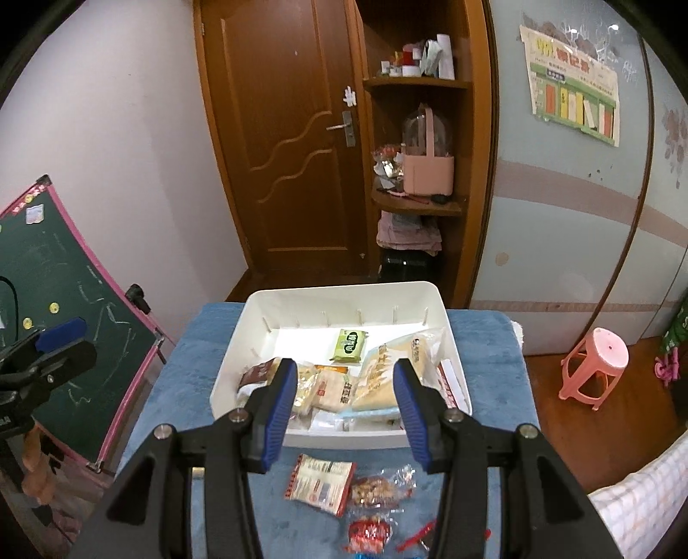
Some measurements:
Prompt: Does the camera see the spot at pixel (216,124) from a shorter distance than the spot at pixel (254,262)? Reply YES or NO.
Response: YES.

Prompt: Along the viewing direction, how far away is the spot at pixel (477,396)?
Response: 33.4 cm.

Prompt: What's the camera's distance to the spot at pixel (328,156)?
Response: 123.2 cm.

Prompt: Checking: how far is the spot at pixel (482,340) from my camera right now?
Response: 41.0 cm.

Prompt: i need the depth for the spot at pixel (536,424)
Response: 27.4 cm.

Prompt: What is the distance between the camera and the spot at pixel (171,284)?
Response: 105.8 cm.

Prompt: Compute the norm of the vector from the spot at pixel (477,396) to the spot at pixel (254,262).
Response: 169.2 cm.

